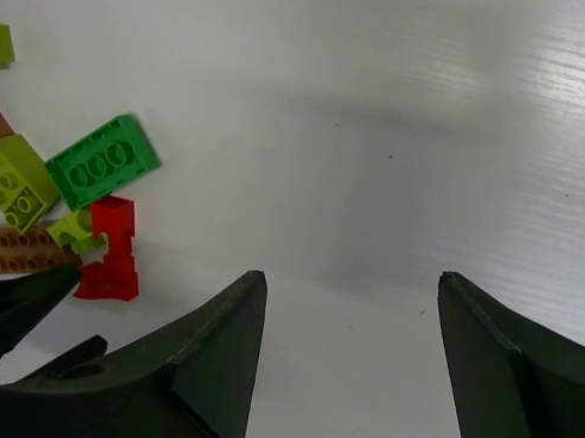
> Kindly provide the distance between the green brick @ (108, 159) and the yellow-green brick @ (10, 172).
approx. 0.064m
> From the camera, how far is the yellow-green brick @ (10, 172)?
approx. 0.261m
> Would you say the green brick @ (108, 159) is wider than 0.02m? Return a boolean.
true
